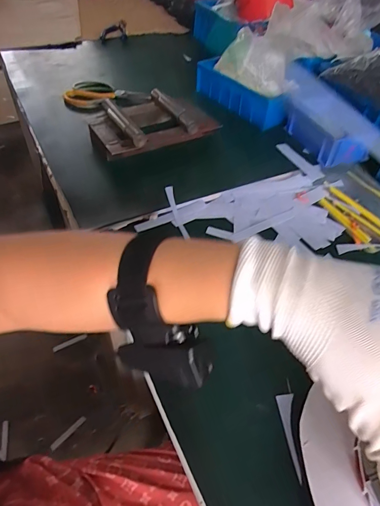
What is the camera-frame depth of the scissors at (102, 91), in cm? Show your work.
Edge pixels: (63, 95), (150, 95)
Real span across the line of sight ≈ 17.3 cm
Span in pixels = 150 − 63 = 87 px
Focal length ≈ 360 px
Distance from the camera = focal length × real span ÷ span in pixels = 360 × 17.3 ÷ 87 = 71.6 cm
